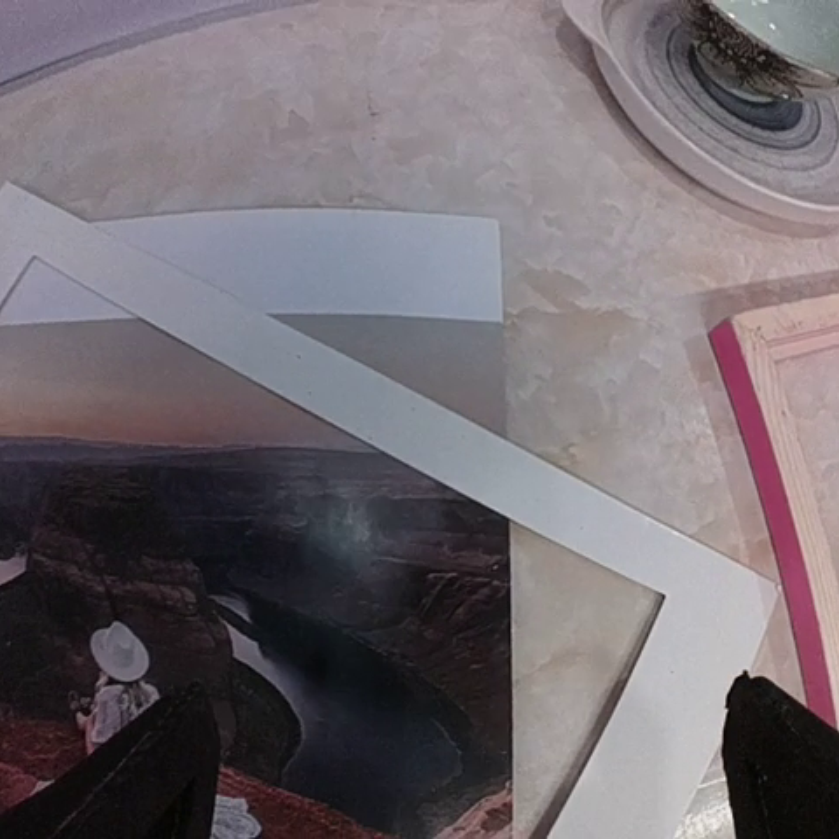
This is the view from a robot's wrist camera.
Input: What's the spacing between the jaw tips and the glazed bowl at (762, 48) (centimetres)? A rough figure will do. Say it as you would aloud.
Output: Twenty-seven centimetres.
